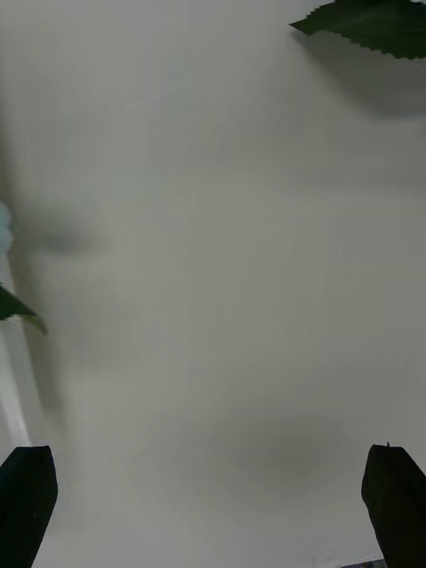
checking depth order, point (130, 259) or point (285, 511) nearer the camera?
point (130, 259)
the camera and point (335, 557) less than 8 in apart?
No
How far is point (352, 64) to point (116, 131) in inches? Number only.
6.9
